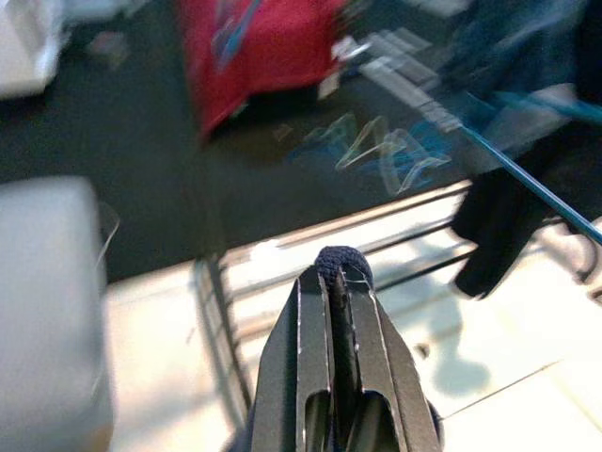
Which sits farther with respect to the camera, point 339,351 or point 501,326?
point 501,326

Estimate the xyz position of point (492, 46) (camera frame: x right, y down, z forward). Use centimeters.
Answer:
(24.0, -23.3, 49.0)

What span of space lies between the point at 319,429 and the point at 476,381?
3.239 ft

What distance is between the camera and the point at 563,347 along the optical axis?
38.51 inches

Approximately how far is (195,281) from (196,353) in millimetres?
225

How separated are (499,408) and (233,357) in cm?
61.2

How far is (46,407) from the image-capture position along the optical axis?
0.522m

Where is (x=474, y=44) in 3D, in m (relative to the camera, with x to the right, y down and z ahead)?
(0.228, -0.248, 0.517)

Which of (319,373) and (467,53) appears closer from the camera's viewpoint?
(319,373)

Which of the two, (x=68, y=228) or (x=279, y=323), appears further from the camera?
(x=68, y=228)

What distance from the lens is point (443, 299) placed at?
1071 mm

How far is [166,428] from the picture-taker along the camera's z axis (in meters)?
0.817

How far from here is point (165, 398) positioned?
85.9 cm

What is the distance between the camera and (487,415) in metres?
0.851

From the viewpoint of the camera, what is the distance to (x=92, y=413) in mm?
590

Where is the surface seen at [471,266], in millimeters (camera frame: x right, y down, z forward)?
(375, 94, 868)

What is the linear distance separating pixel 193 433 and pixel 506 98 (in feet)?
2.809

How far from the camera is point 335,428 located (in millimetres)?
72

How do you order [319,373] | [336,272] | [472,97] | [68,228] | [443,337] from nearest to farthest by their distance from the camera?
[319,373], [336,272], [472,97], [68,228], [443,337]

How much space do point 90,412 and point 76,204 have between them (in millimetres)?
470

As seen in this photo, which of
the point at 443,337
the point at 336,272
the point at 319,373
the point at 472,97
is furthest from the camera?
the point at 443,337

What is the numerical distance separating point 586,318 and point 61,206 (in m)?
1.350

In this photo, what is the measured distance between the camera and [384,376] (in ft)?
0.232
